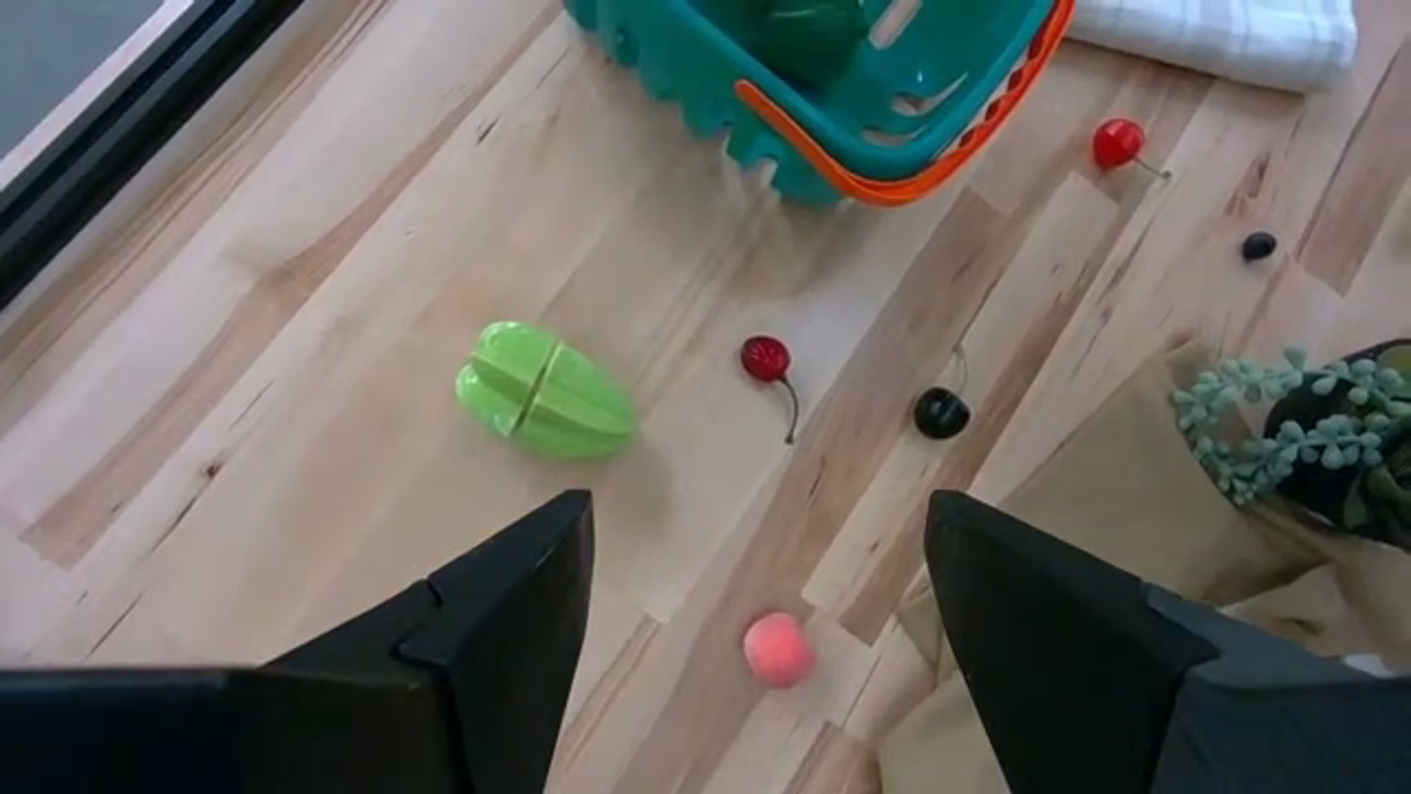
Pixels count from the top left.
**Question:** Quick one: is the pink ball @ <781, 658> under 4.8 centimeters wide? Answer yes or no.
**Answer:** Yes.

**Question:** Straight-line distance, the tan cloth @ <1125, 497> to the pink ball @ <781, 658>, in centimetres? Answer in a sentence.
**Answer:** They're about 20.6 centimeters apart.

**Question:** Work out how far the tan cloth is from the camera's viewpoint. (in centimetres) Answer in a sentence.
**Answer:** Its depth is about 37.4 centimeters.

**Question:** The red cherry @ <766, 360> — depth, in centimetres? Answer in a sentence.
**Answer:** I'd say 34.5 centimeters.

